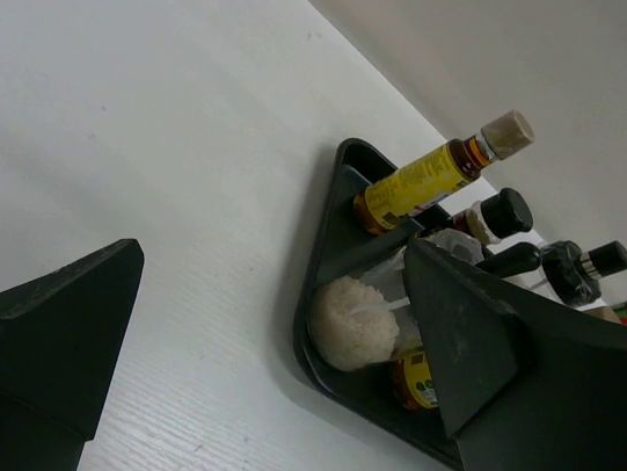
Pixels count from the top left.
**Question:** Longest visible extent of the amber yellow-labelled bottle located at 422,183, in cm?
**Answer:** 15.2 cm

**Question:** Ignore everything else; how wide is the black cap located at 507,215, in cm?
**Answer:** 4.0 cm

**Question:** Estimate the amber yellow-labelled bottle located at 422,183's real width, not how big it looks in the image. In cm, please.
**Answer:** 3.6 cm

